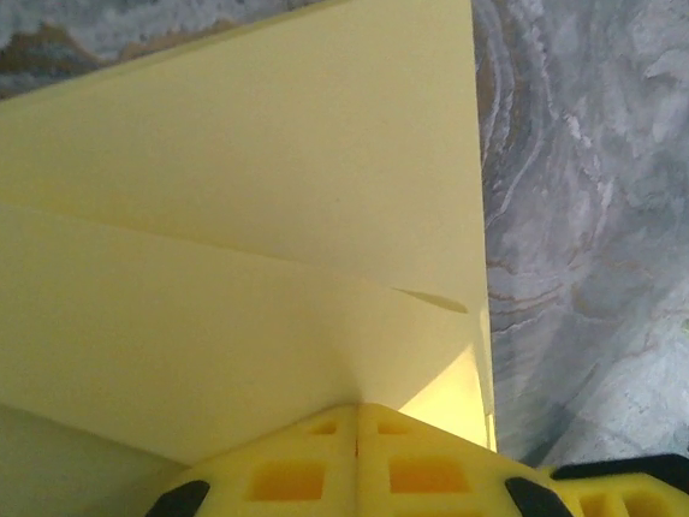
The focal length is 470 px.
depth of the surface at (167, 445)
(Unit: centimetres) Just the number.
6.7
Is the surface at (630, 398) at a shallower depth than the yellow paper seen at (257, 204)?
no
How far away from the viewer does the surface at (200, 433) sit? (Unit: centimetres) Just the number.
7.0
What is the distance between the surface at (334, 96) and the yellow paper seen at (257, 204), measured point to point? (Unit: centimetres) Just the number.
1.9
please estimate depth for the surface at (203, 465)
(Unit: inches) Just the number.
2.7
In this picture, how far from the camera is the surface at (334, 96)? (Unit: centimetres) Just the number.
6.6
